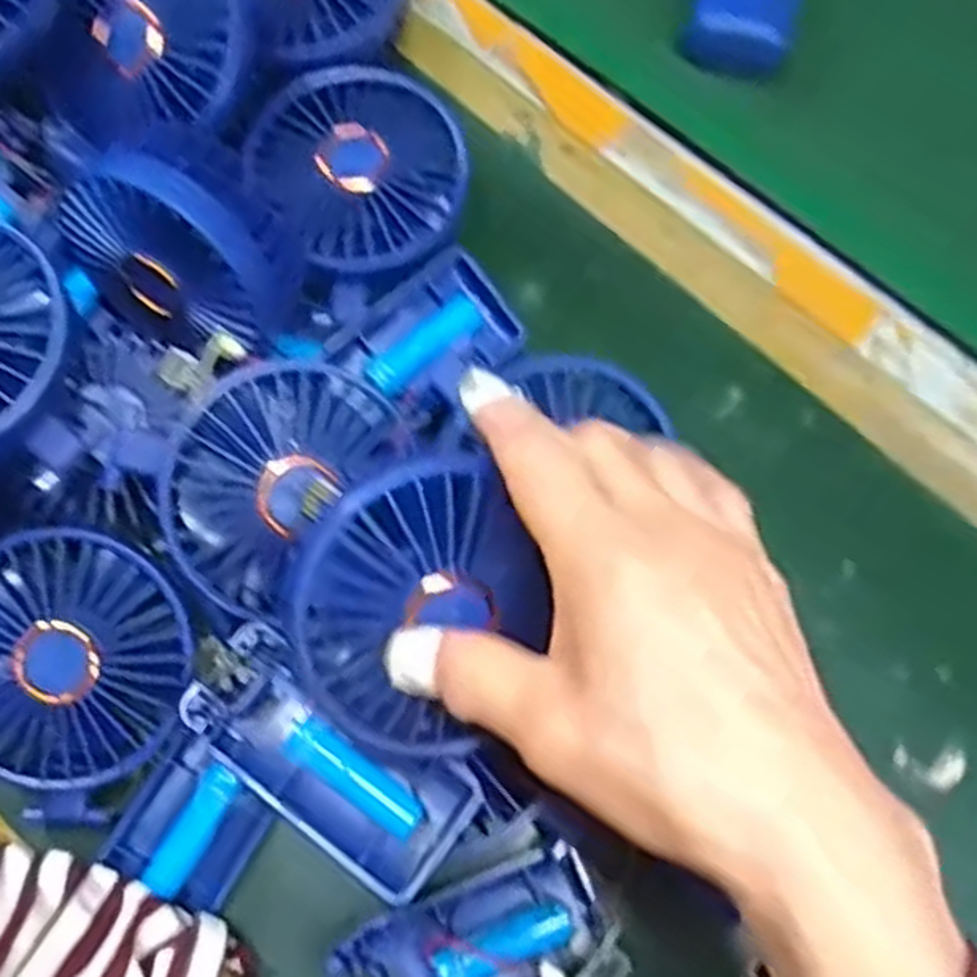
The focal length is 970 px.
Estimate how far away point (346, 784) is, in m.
0.30
